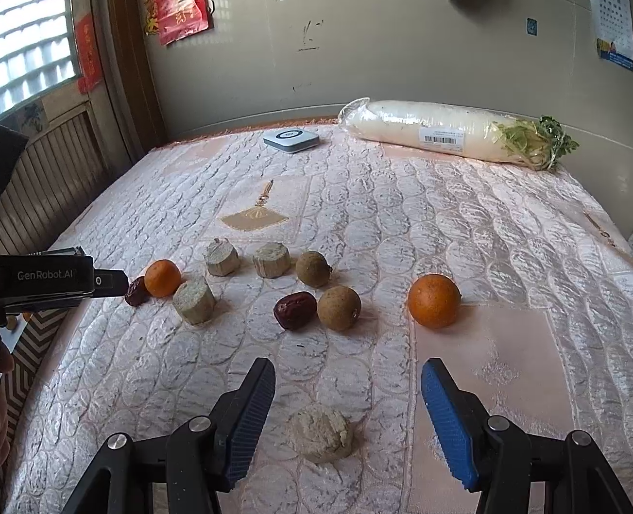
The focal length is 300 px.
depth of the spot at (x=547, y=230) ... 8.8 inches
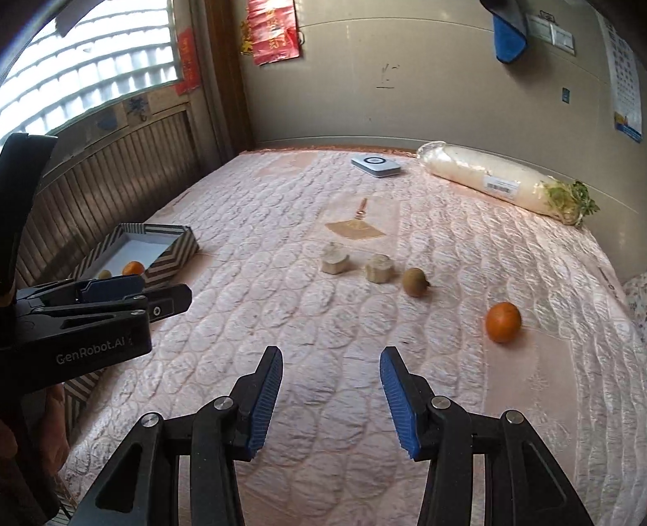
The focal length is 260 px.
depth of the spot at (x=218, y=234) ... 13.4 inches
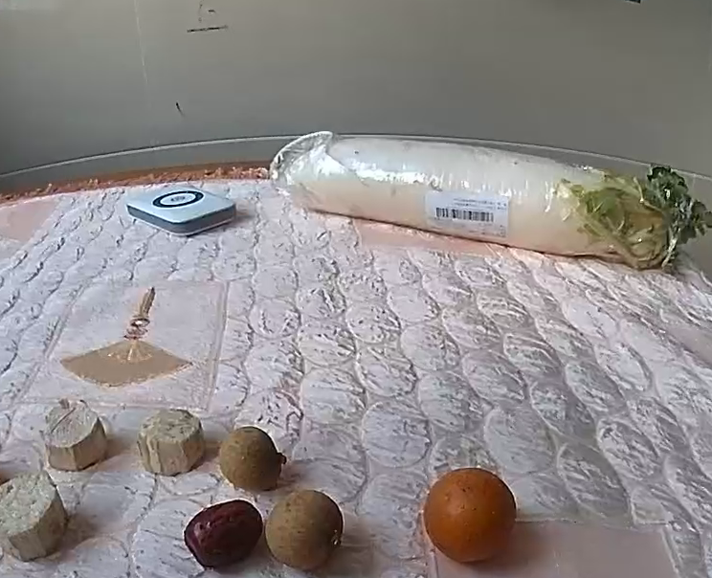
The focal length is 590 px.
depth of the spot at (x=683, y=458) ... 9.6 inches
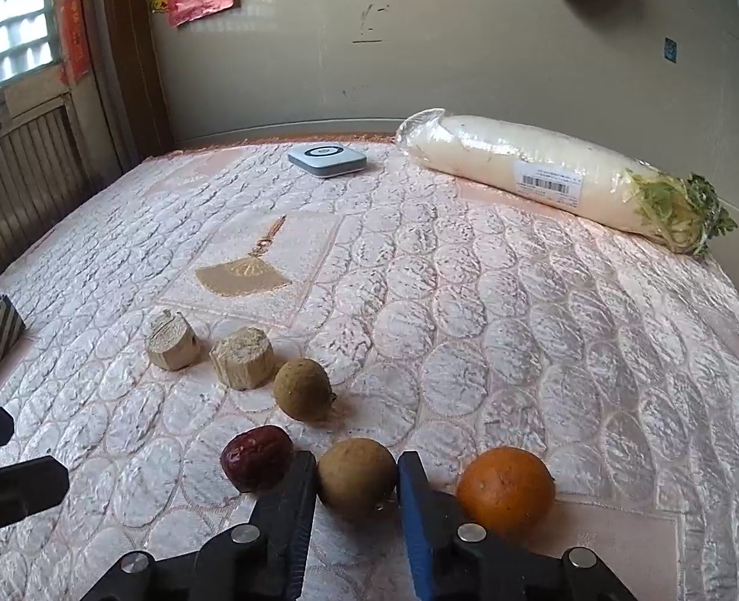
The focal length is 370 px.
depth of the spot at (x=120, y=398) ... 6.1 inches
